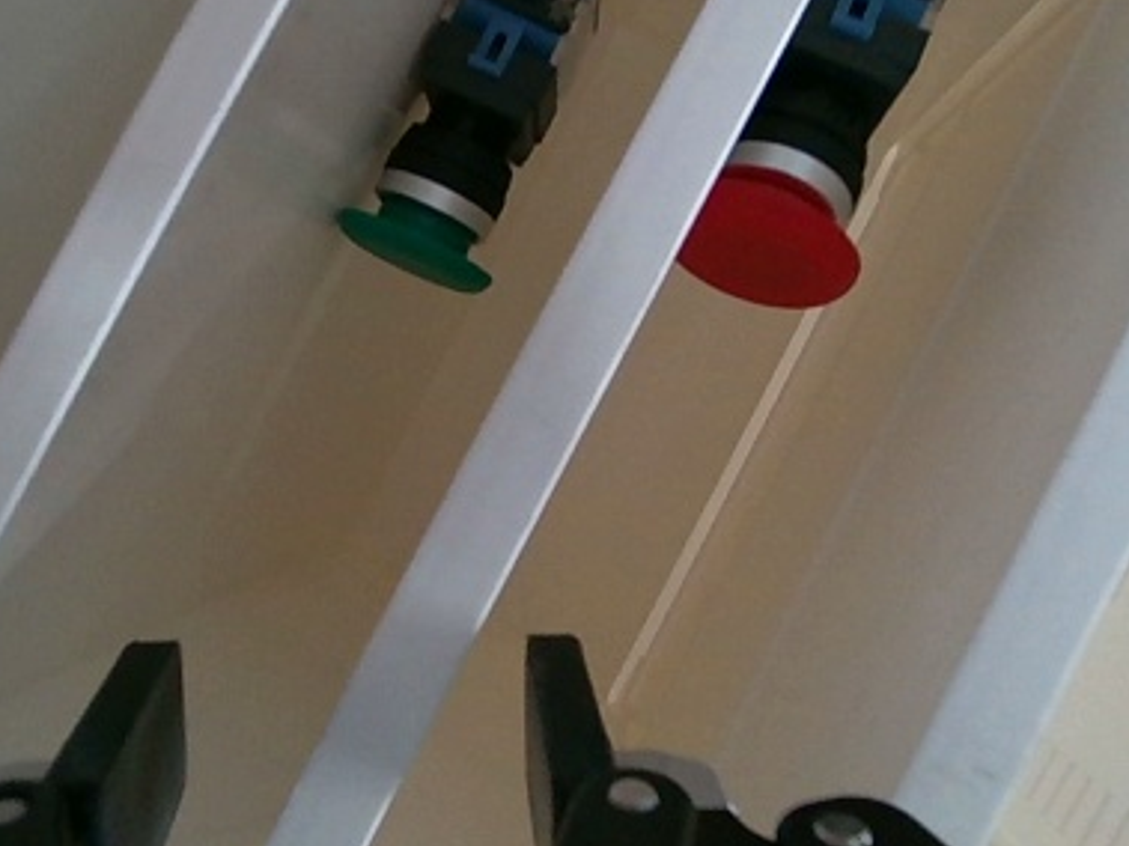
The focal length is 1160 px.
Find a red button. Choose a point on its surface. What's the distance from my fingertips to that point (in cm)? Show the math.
Where the fingertips would meet: at (356, 699), depth ≈ 16.4 cm
Red button: at (767, 242), depth ≈ 21.0 cm
Ahead = object depth − fingertip depth = 21.0 − 16.4 = 4.6 cm
Right of the fingertips ≈ 7.2 cm
Down from the fingertips ≈ -6.6 cm
Total distance = √(ahead² + right² + down²) = √(4.6² + 7.2² + (-6.6)²) = 10.8 cm
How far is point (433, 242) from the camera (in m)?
0.253
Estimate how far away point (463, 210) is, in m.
0.254
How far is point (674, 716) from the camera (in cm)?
31.0
